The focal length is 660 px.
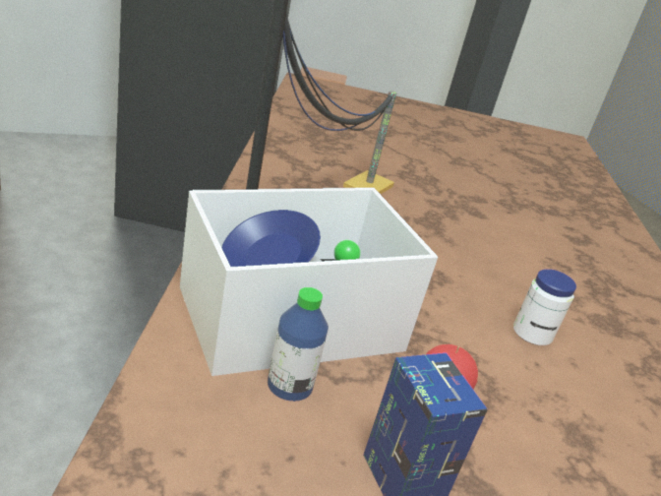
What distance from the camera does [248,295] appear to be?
81.1 cm

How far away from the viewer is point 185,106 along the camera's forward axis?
238.0 cm

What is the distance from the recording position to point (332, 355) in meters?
0.93

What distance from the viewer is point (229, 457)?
75.7 centimetres

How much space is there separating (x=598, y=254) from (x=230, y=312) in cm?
90.4

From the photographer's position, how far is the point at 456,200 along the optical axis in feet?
4.90

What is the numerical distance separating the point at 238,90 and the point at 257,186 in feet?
4.56

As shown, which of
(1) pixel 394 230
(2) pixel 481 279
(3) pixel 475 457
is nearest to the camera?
(3) pixel 475 457

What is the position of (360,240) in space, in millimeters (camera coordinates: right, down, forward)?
(49, -12, 1091)

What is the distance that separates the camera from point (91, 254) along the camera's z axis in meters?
2.40

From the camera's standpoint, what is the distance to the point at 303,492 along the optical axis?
738 millimetres

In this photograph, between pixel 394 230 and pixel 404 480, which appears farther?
pixel 394 230

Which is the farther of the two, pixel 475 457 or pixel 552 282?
pixel 552 282

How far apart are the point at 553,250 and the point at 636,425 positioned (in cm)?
48.6

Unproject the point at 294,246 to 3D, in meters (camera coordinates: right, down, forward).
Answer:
(-0.051, -0.002, 0.920)

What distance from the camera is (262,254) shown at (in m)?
0.92

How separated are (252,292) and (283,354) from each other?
0.289 feet
